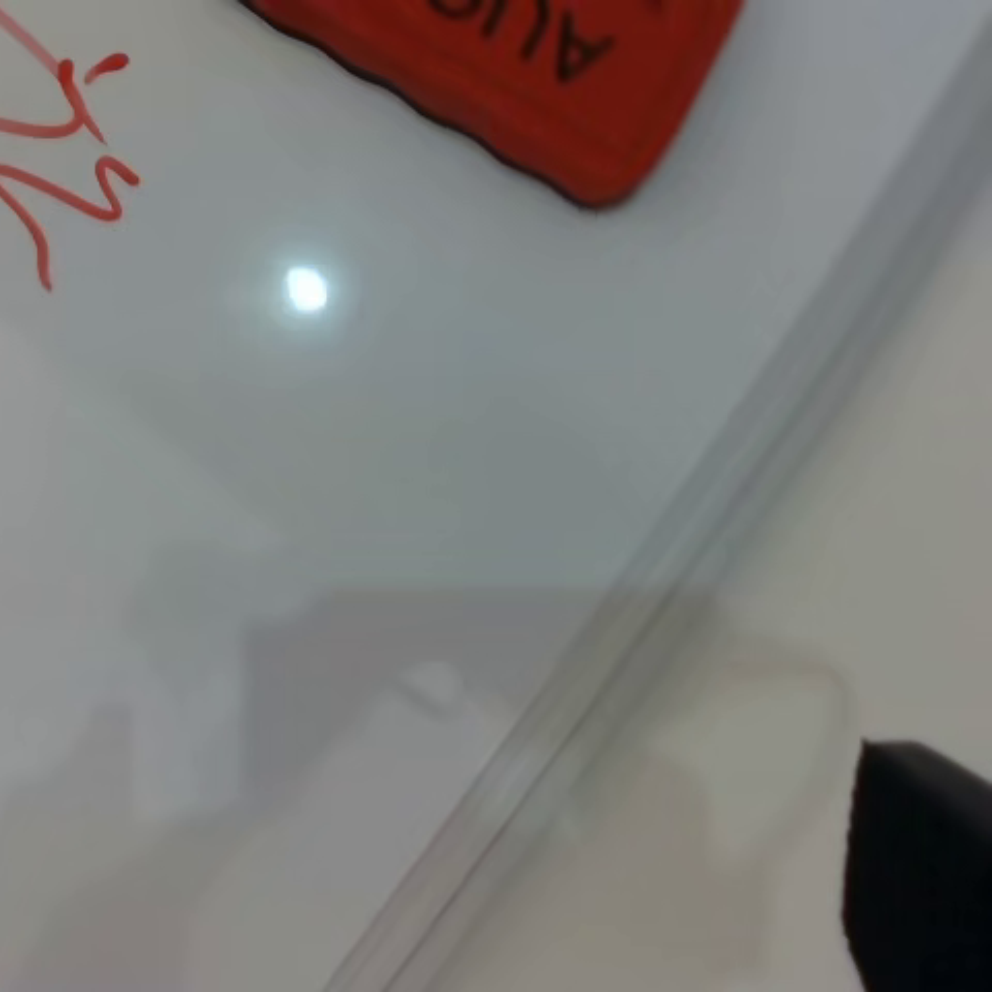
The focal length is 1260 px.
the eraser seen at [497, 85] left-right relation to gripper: right
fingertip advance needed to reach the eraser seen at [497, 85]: 169 millimeters
